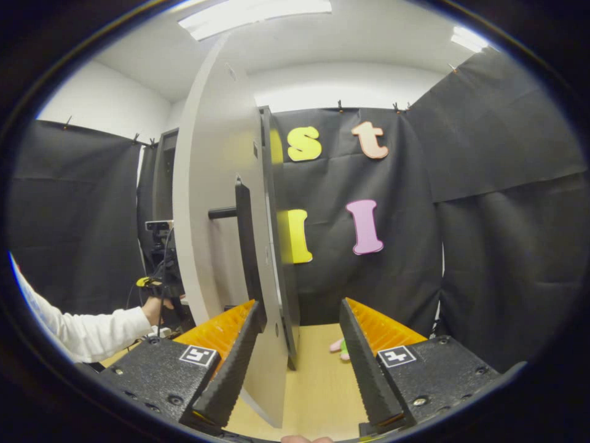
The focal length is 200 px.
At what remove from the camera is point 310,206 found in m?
0.928

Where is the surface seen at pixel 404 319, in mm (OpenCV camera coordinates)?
(570, 573, 794)

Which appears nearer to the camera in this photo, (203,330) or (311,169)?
(203,330)

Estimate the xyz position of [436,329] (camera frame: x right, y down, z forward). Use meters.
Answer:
(0.794, 0.683, 0.729)

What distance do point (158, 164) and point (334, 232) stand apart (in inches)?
30.10

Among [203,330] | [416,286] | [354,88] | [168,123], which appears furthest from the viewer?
[168,123]

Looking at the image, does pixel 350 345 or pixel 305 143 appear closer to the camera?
pixel 350 345

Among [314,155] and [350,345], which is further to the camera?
[314,155]

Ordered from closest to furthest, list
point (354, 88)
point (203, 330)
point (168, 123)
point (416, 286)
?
point (203, 330), point (416, 286), point (354, 88), point (168, 123)

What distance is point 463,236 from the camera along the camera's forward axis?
629 millimetres

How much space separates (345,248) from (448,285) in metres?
0.593

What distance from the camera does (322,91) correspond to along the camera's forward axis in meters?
1.058

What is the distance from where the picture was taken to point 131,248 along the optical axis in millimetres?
783

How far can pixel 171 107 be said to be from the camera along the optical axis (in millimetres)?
1311

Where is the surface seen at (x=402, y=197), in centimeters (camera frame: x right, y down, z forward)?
(51.6, -13.6, 84.8)

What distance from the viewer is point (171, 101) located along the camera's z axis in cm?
131.6

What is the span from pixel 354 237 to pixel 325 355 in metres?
0.591

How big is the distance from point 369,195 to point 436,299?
72.0 cm

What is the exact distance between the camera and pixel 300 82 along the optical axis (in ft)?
3.735

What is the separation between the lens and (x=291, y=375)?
41.9 cm

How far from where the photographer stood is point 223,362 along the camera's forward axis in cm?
6.0

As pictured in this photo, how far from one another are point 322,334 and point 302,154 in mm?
951

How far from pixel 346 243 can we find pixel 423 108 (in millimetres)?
908
